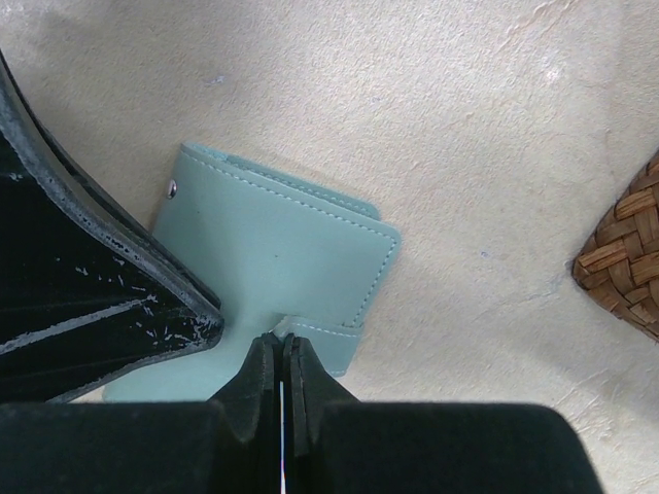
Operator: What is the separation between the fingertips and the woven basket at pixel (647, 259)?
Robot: 12.5 cm.
